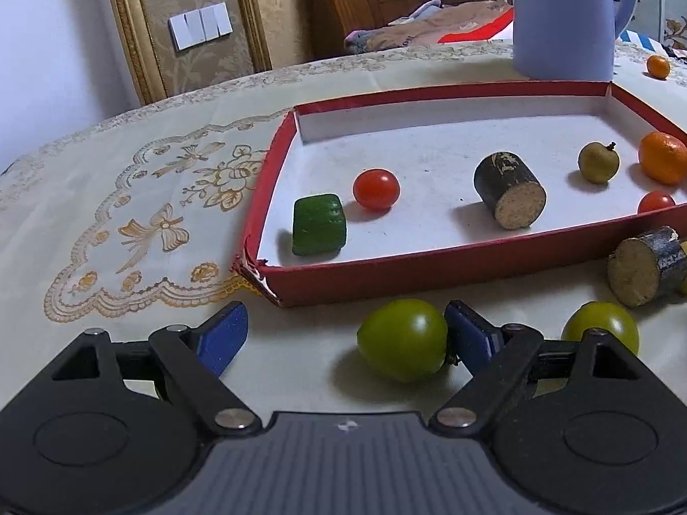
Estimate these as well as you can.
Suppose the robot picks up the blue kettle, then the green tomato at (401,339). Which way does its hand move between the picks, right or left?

left

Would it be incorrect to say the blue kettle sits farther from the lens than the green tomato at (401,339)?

no

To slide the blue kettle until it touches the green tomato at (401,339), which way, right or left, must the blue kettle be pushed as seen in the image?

left

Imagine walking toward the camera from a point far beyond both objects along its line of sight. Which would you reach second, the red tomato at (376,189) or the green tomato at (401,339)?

the green tomato

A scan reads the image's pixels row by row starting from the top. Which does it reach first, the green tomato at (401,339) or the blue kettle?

the blue kettle

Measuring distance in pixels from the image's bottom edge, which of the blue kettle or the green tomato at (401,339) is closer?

the green tomato

